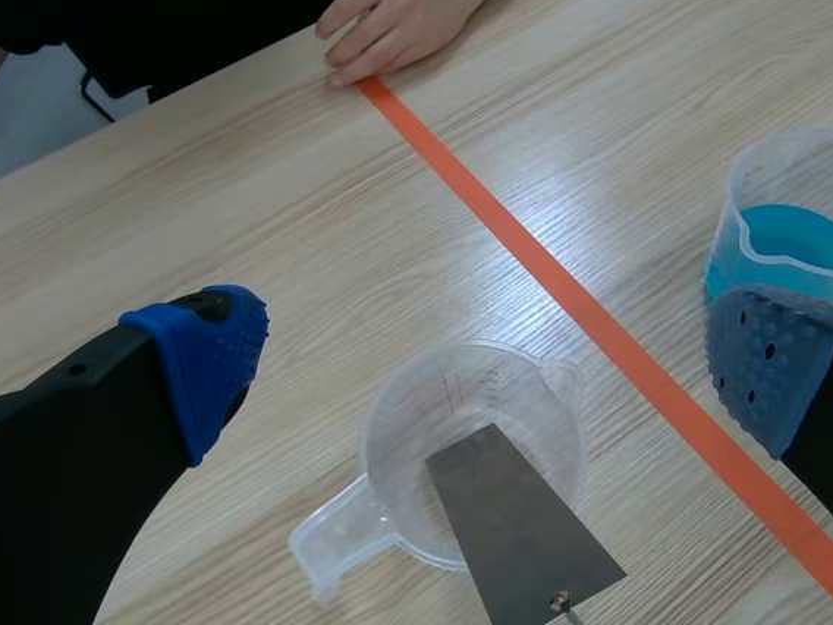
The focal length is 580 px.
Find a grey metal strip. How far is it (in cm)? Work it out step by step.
Position in the image: (516, 524)
Edge pixels: (462, 554), (559, 499)
Apparent span = √((559 - 462)² + (554 - 499)²) = 112 px
Actual span ≈ 4.2 cm
Depth = focal length × actual span / apparent span = 580 × 4.2 / 112 = 21.8 cm
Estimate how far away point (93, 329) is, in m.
0.40
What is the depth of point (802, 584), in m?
0.27
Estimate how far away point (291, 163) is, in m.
0.46
